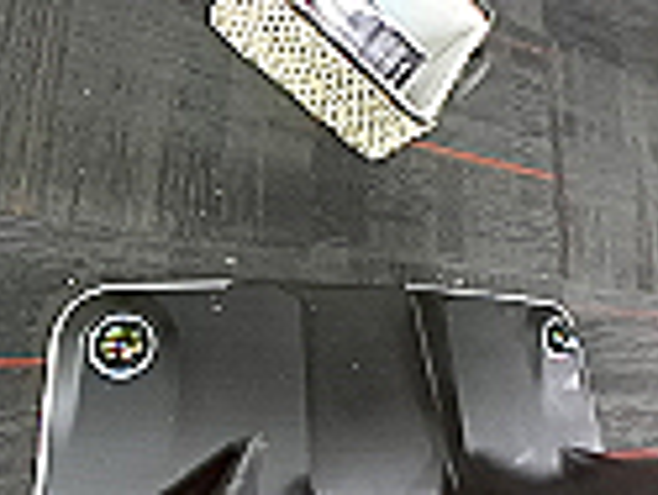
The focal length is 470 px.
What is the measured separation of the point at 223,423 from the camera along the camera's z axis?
0.445m

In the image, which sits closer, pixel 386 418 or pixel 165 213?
pixel 386 418

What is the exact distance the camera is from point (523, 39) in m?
1.175

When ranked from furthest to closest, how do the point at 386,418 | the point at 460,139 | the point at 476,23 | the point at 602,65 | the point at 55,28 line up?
the point at 602,65 > the point at 460,139 > the point at 476,23 > the point at 55,28 > the point at 386,418

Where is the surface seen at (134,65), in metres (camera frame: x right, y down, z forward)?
(-0.304, -0.283, 0.736)

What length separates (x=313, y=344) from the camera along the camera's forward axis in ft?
1.740

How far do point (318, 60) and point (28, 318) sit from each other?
1.833ft

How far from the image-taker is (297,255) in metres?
0.804

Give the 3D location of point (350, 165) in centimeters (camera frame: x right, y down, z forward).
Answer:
(3.9, -15.2, 88.6)

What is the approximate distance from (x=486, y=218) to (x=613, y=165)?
488mm

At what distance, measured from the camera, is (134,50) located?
0.741 m

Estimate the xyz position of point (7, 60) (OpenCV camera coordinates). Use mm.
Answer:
(-450, -262, 656)

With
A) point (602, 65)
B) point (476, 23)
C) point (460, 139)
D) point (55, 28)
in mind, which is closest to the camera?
point (55, 28)

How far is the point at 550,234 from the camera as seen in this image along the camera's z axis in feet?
3.582

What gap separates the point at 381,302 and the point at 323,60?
39.5 centimetres

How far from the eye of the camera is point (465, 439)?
0.561 metres

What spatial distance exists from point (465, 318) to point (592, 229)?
2.436ft

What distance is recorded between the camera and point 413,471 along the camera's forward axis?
1.773 feet

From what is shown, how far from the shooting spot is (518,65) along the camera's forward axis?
1.148 m

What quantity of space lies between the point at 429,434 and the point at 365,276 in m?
0.346

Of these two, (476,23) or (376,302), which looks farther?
(476,23)

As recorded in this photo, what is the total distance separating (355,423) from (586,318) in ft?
2.634

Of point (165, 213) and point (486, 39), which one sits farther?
point (486, 39)
